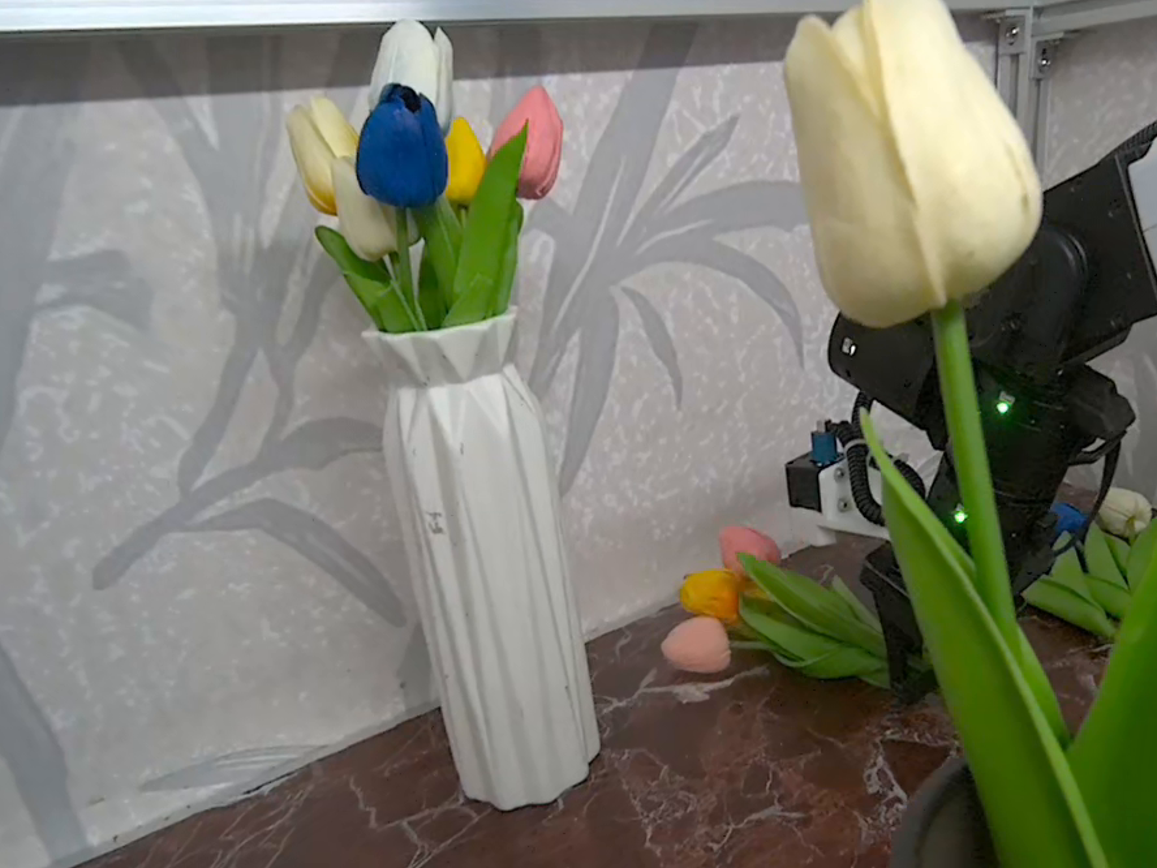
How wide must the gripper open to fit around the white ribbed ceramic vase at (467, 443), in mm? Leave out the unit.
75
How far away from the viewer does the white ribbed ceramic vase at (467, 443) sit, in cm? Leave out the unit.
40.2
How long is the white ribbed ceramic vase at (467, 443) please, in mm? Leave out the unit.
237
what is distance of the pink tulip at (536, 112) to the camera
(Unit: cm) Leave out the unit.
40.9
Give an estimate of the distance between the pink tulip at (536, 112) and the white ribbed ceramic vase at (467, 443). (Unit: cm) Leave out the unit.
14.8
